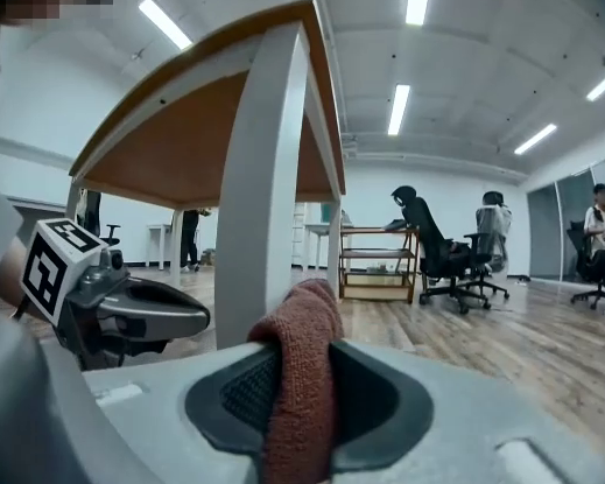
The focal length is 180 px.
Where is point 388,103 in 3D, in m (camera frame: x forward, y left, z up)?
(2.881, -1.735, 2.907)

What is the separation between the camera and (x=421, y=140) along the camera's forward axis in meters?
3.404

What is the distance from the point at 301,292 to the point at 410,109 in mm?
4721

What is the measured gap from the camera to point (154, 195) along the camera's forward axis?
2.866 feet

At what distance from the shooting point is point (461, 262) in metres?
1.101

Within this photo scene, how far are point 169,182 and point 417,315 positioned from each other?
1.685 m

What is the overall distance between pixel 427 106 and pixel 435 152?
1.073 metres

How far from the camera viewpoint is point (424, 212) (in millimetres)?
1186

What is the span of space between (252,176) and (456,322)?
1372mm

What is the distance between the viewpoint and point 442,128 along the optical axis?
10.563 ft

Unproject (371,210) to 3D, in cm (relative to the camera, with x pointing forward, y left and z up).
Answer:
(388.7, -159.3, 74.5)

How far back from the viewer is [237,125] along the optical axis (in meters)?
0.146

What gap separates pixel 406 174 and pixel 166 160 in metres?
4.643

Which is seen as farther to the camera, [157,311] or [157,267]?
[157,267]

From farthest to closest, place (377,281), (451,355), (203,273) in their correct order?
(203,273)
(377,281)
(451,355)

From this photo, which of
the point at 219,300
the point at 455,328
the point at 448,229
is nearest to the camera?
the point at 219,300

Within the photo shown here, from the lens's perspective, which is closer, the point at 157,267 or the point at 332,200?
the point at 332,200

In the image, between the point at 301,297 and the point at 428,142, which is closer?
the point at 301,297

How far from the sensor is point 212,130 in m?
0.385

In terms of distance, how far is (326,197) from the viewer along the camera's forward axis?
847 mm

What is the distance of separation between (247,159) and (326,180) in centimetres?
60.4

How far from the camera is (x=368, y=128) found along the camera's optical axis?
12.345 feet

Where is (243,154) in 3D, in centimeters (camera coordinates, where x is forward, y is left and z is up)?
(14.1, 5.2, 7.6)
